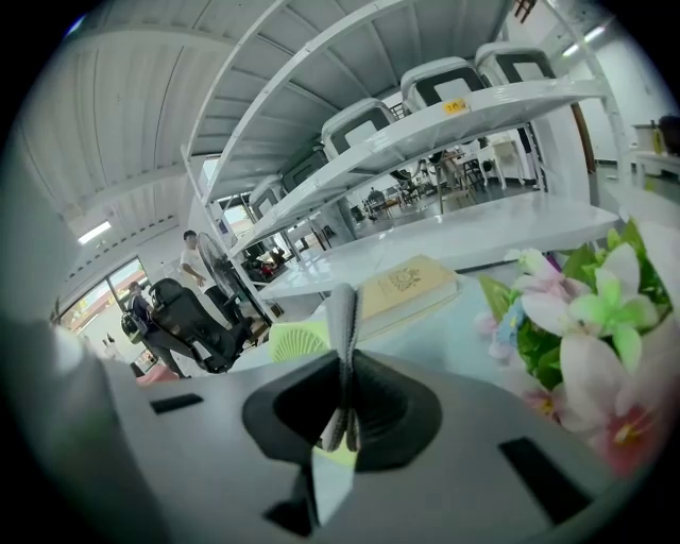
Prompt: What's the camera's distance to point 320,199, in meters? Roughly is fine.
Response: 0.95

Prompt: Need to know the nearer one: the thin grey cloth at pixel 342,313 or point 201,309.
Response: thin grey cloth at pixel 342,313

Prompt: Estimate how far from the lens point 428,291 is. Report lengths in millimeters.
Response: 260

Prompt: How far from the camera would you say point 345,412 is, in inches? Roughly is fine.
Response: 3

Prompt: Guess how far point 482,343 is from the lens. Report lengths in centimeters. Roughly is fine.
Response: 17

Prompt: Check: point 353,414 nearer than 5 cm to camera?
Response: no

